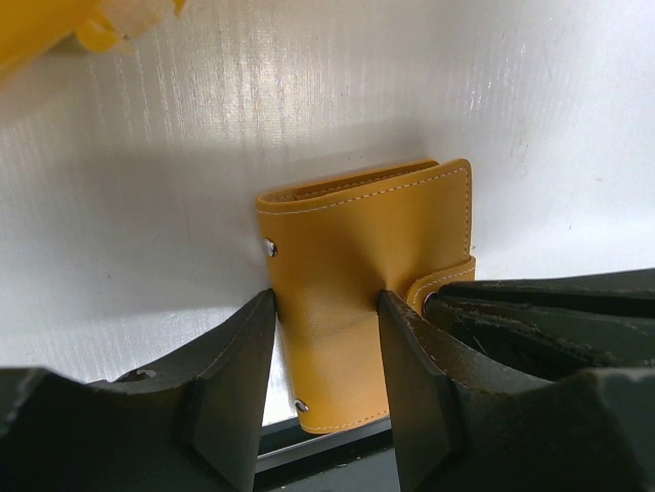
Prompt: Under 5 cm from the camera, the spot at pixel (53, 108)?
Options: No | Yes
Response: No

Prompt: Find the depth of the spot at pixel (323, 253).
Options: 7.5 cm | 13.3 cm | 42.2 cm | 23.7 cm
Response: 13.3 cm

Prompt: From the camera's viewpoint, is the spot at pixel (587, 292) closer in than the spot at pixel (309, 426)?
Options: Yes | No
Response: Yes

Prompt: depth of the spot at pixel (74, 110)
Options: 4.9 cm | 7.2 cm | 3.3 cm | 10.6 cm
Response: 10.6 cm

Prompt: Estimate the distance from the camera to the spot at pixel (333, 53).
Options: 25.7 cm | 6.1 cm | 12.5 cm
Response: 12.5 cm

